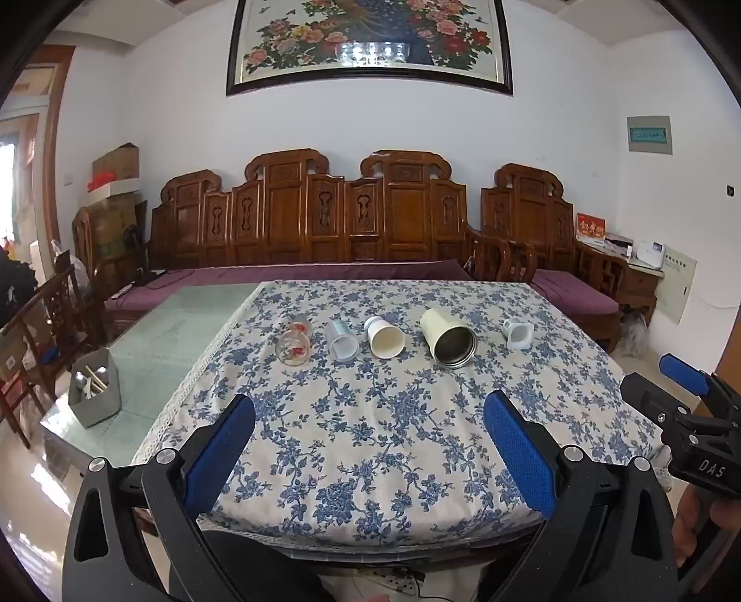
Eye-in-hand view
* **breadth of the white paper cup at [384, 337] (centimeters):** 7
